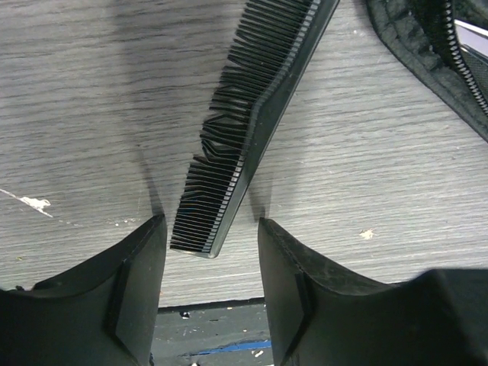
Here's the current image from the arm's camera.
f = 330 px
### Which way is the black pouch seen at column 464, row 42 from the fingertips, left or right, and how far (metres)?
That's 0.073 m to the right.

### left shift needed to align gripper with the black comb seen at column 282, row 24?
No.

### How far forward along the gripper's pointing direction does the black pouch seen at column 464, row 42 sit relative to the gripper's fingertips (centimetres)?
That'd be 0.7 cm.

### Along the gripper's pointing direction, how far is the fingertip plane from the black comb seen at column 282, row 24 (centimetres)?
Approx. 1.3 cm.

